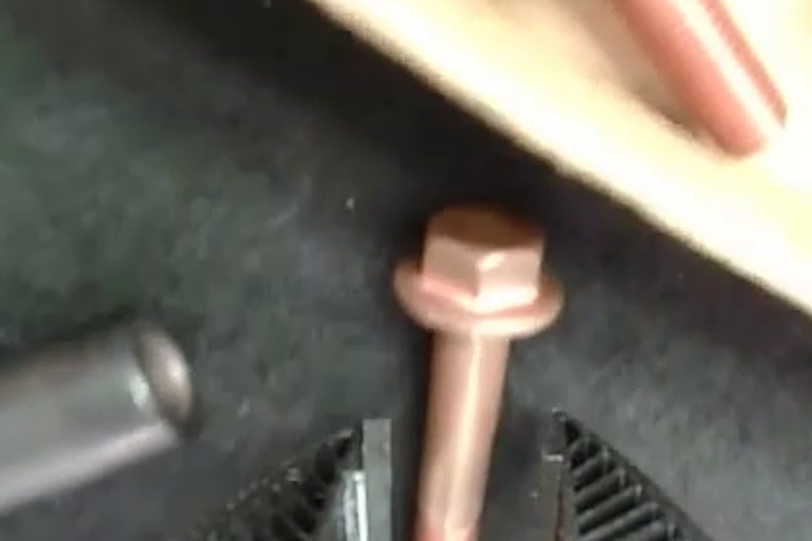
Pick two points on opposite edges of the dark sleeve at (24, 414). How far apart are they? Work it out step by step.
Actual size ≈ 1.9 cm
Endpoints: (7, 365), (54, 495)
Size in pixels = √((54 − 7)² + (495 − 365)²) = 138 px
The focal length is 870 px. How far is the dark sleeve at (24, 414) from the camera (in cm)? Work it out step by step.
Distance from the camera = focal length × actual size / size in pixels = 870 × 1.9 / 138 = 12.0 cm
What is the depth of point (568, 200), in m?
0.118
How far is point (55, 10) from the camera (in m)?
0.105
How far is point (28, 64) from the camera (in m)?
0.108
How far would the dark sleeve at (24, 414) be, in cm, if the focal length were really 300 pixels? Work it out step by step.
Distance from the camera = focal length × actual size / size in pixels = 300 × 1.9 / 138 = 4.1 cm
